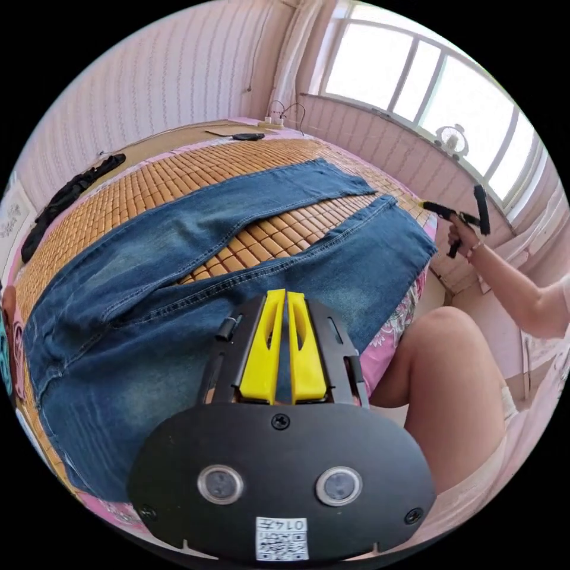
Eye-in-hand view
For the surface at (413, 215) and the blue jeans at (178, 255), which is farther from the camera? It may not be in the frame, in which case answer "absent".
The surface at (413, 215).

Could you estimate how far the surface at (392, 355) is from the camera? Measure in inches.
Roughly 10.1 inches.

